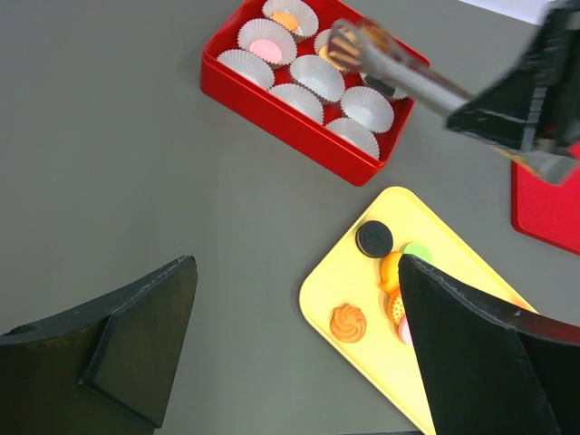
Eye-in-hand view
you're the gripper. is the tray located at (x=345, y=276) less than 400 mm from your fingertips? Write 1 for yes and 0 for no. 1
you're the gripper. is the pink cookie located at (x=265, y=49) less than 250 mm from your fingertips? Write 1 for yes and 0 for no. 0
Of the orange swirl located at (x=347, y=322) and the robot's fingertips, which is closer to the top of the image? the robot's fingertips
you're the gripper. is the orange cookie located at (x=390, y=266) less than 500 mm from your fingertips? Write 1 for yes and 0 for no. 1
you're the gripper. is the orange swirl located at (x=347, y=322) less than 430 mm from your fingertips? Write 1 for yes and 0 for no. 1
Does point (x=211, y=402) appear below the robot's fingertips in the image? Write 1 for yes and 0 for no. 1
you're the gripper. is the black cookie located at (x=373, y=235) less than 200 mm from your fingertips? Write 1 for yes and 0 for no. 0
